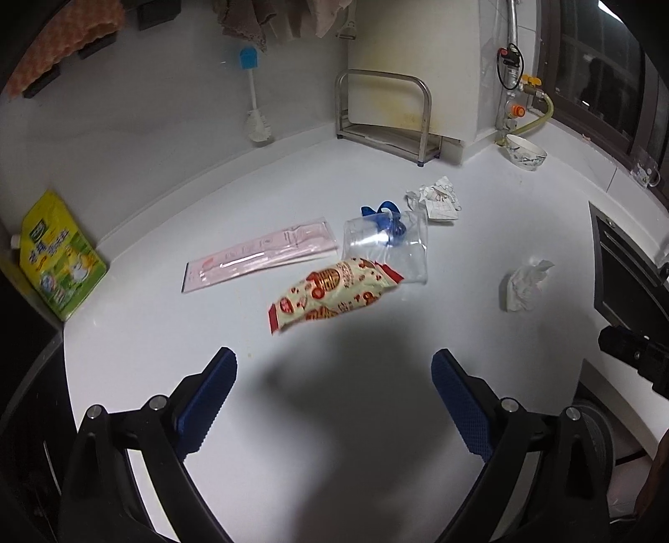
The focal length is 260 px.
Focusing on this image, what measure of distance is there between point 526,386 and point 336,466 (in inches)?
7.19

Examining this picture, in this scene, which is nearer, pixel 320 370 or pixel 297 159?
pixel 320 370

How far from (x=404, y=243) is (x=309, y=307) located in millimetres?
146

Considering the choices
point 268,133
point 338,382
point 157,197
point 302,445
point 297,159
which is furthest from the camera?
point 297,159

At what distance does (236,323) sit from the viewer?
0.768 ft

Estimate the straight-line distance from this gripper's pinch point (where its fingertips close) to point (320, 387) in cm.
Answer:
8.2

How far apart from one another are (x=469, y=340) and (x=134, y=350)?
348 mm

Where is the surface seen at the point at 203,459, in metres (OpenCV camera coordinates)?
(-0.106, 0.145, 0.150)

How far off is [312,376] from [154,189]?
1.226 feet

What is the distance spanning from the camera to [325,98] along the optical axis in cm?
44.3

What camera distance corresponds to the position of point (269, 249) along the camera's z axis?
0.943 feet

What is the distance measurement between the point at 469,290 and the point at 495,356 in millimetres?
79

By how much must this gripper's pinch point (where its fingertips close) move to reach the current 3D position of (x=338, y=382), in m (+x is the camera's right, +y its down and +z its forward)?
(0.003, 0.048, 0.066)

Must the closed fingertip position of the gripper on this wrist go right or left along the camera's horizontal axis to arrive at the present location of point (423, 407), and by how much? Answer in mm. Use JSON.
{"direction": "right", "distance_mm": 71}

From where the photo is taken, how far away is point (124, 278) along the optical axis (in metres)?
0.280

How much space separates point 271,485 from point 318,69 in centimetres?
62.1

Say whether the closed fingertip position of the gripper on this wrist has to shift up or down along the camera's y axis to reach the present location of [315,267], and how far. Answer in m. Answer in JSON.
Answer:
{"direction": "up", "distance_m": 0.049}

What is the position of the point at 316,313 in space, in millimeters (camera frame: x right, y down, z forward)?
(-16, 29, 227)

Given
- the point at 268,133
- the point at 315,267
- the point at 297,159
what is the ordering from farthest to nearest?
1. the point at 297,159
2. the point at 268,133
3. the point at 315,267

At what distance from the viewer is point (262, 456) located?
156mm

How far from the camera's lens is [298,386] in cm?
19.4

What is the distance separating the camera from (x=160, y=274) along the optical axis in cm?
28.1

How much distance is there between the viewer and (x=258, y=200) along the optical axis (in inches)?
14.46

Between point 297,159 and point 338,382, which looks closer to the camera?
point 338,382

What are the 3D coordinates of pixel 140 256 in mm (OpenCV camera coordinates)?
(-297, -37, 307)

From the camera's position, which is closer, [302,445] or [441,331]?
[302,445]

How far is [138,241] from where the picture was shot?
331 mm
